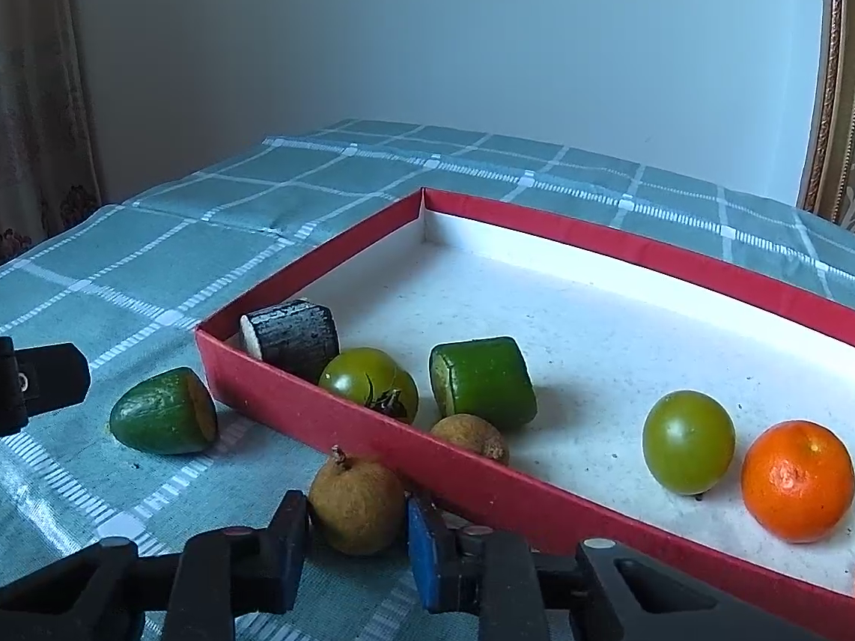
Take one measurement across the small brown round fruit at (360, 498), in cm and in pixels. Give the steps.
True span ≈ 2.5 cm
Opposite edges: (335, 549), (378, 463)
Span in the image = √((378 - 335)² + (549 - 463)²) = 96 px
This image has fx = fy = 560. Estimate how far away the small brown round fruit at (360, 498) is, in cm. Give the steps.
Depth = focal length · true span / span in the image = 560 · 2.5 / 96 = 14.6 cm
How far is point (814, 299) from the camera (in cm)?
21.9
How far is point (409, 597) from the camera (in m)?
0.15
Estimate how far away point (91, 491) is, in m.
0.18
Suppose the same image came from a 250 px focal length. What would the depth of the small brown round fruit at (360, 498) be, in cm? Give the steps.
Depth = focal length · true span / span in the image = 250 · 2.5 / 96 = 6.5 cm
